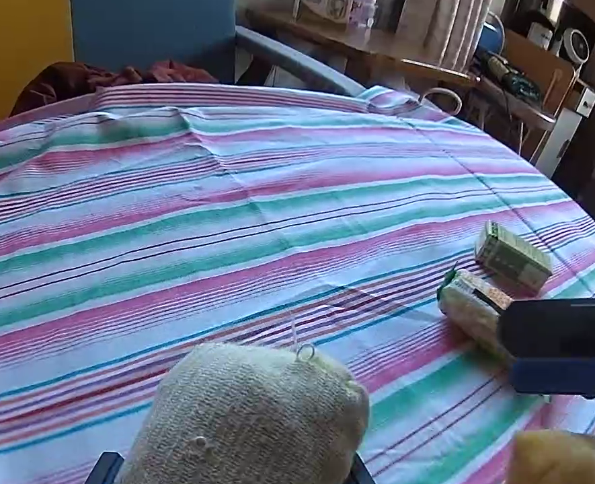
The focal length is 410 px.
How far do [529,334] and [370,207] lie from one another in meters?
0.255

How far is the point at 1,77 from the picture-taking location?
62.9 centimetres

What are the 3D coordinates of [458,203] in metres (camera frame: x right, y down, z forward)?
(0.172, -0.048, 0.422)

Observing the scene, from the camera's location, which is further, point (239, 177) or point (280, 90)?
point (280, 90)

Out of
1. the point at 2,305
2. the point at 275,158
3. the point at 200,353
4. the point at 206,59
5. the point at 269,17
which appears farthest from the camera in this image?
the point at 269,17

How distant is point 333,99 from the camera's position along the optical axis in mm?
574

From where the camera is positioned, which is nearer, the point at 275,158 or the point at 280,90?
the point at 275,158

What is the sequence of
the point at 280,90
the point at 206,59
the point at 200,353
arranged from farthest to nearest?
the point at 206,59
the point at 280,90
the point at 200,353

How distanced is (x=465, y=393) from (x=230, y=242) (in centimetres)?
18.1

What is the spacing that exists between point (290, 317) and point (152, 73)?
0.450 m

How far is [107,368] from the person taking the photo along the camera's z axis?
18.1 centimetres

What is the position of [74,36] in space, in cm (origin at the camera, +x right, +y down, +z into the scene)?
(-41.5, -45.3, 68.8)

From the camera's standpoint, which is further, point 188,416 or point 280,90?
point 280,90

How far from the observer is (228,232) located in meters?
0.287

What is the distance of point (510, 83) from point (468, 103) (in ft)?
0.758

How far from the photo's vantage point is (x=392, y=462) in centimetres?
17.9

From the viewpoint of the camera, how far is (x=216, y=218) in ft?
0.972

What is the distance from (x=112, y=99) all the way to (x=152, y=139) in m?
0.086

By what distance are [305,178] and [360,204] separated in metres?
0.053

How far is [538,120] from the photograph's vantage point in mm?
1491

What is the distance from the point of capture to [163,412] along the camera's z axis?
0.088 meters

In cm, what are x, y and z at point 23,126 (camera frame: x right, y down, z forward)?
(-25.2, -12.9, 32.9)

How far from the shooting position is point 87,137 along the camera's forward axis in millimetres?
329
